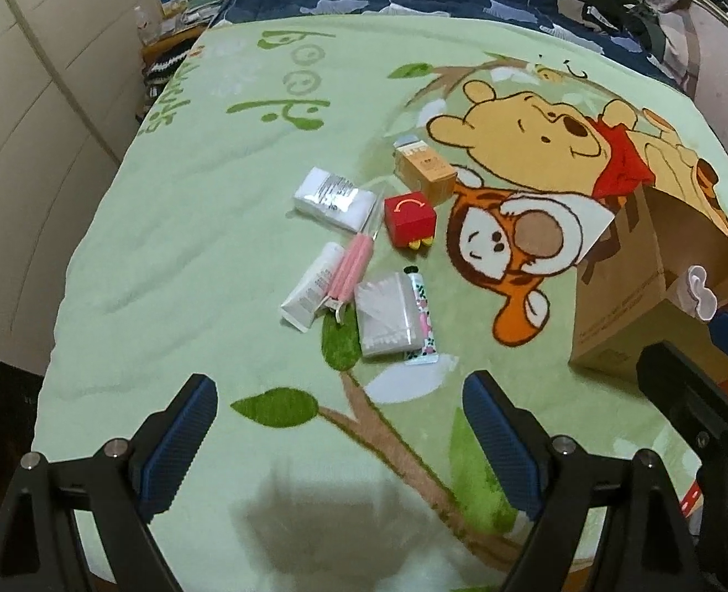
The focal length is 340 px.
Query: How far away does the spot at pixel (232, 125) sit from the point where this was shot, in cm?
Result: 50.5 cm
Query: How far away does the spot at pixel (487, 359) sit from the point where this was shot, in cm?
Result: 35.5 cm
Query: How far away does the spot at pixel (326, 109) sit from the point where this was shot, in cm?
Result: 51.5 cm
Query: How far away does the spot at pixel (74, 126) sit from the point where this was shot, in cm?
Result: 76.8 cm
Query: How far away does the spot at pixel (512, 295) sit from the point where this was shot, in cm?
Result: 38.1 cm
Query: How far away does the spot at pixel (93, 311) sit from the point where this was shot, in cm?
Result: 37.5 cm
